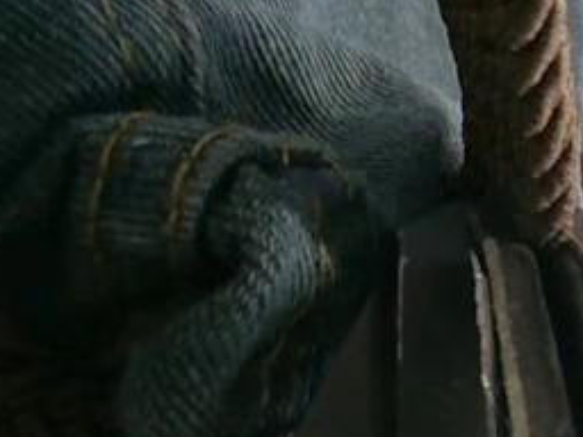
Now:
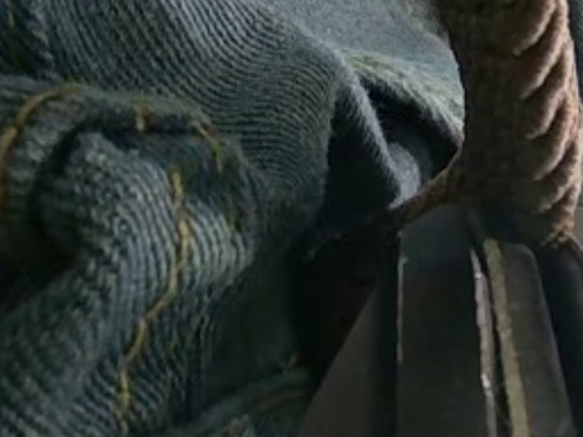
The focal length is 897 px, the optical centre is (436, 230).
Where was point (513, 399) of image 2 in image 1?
on the gripper
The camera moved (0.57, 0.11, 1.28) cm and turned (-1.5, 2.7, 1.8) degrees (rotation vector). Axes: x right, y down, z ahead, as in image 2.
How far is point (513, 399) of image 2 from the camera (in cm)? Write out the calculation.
Same point in image 1: it moves with the camera, so can't triangulate
Depth by eye ≈ 6.4 cm
